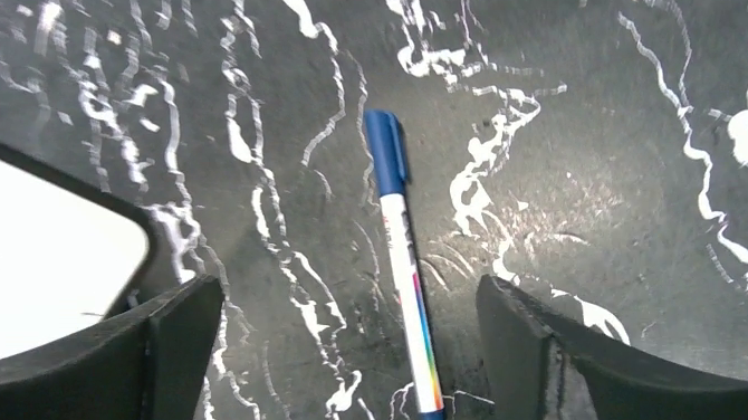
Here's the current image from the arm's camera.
How far is the blue cap at (383, 134) from the end effector fingertips? In metres, please. Return JSON.
Answer: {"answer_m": 0.091}
From the tips of the fingers, how far forward along the approach axis is the whiteboard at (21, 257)? In metres, please. Return JSON.
Answer: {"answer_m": 0.042}
Tell me the sideways distance I'd have to cover to line up with the whiteboard. In metres, please. Return JSON. Positive means right.
Answer: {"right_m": -0.142}
